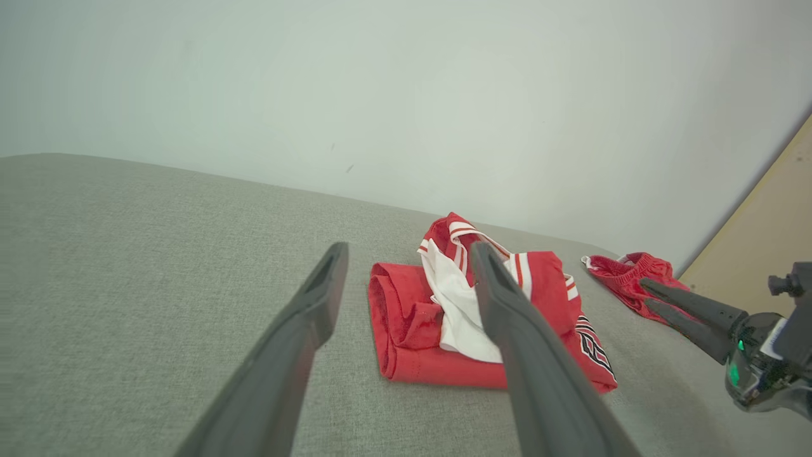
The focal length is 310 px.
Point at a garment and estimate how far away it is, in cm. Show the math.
Pixel: (618, 273)
Edges: (619, 299), (648, 254)
Span in pixels = √((648 − 619)² + (299 − 254)²) = 54 px
Real span ≈ 7.8 cm
Depth = focal length × real span / span in pixels = 310 × 7.8 / 54 = 44.8 cm
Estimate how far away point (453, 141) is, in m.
0.587
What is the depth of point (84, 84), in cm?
39.9
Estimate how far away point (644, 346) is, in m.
0.363
